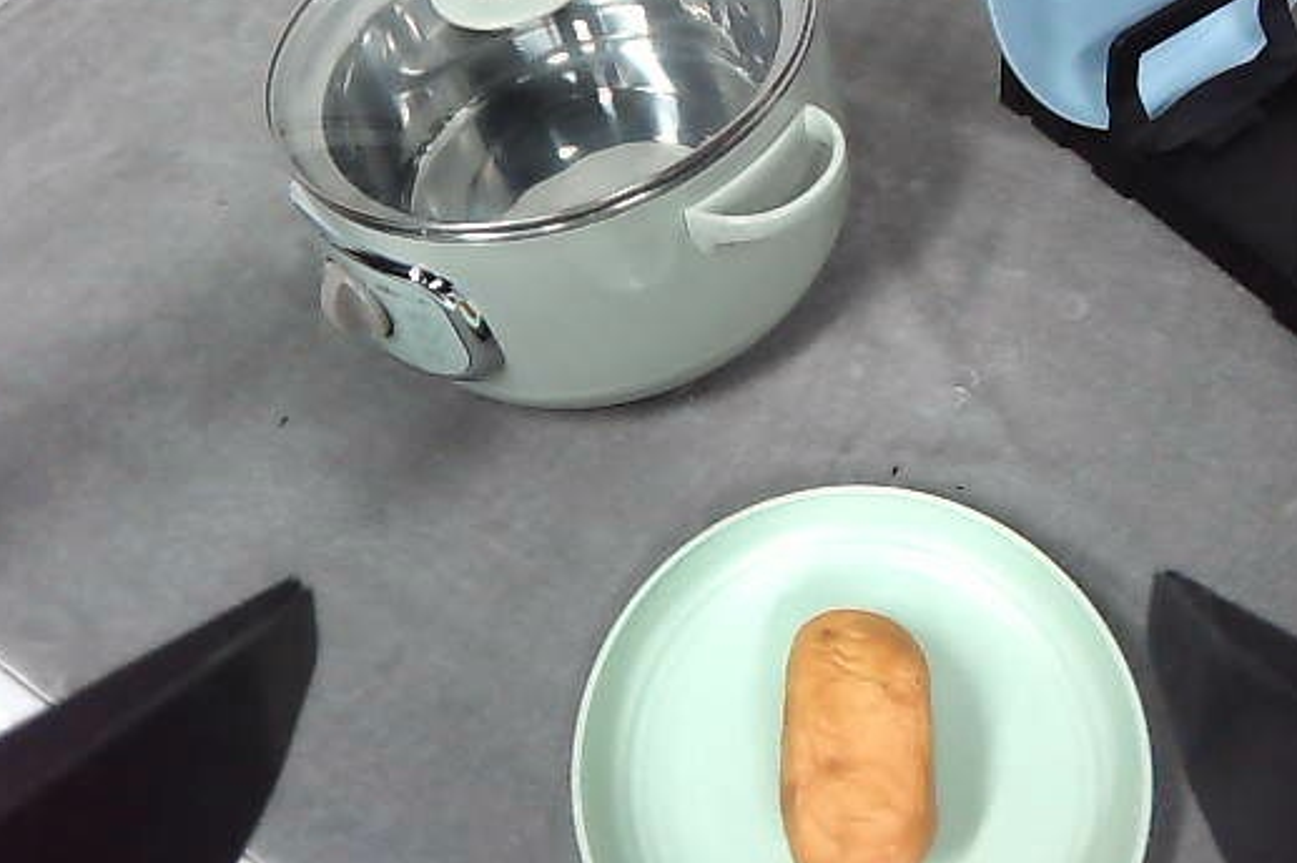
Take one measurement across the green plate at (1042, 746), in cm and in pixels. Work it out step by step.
True size ~ 19.9 cm
Edge pixels: (580, 716), (1142, 716)
Size in the image = 1142 - 580 = 562 px
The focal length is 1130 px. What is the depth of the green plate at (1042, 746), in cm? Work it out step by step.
Depth = focal length * true size / size in the image = 1130 * 19.9 / 562 = 40.0 cm
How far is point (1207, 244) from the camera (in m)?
0.519
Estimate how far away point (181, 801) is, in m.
0.090
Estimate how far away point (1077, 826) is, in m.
0.385
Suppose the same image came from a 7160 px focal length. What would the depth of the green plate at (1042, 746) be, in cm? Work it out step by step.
Depth = focal length * true size / size in the image = 7160 * 19.9 / 562 = 253.5 cm
